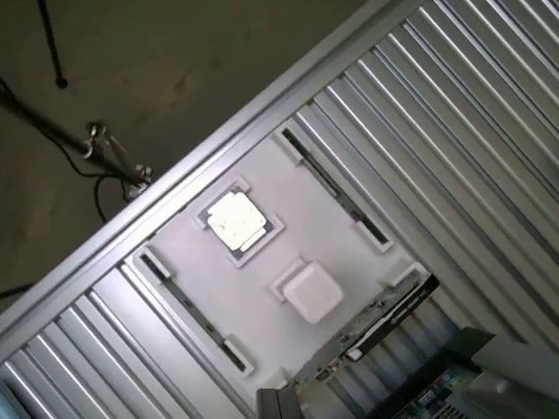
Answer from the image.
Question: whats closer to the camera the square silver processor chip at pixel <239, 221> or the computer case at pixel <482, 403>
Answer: The computer case.

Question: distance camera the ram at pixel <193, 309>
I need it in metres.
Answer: 0.374 m.

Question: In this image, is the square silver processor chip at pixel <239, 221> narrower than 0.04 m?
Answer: No.

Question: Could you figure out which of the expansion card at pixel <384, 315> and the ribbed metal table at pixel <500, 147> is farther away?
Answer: The ribbed metal table.

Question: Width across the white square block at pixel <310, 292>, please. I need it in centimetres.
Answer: 2.7 cm.

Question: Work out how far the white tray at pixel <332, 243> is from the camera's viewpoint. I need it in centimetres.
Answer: 38.3 cm.

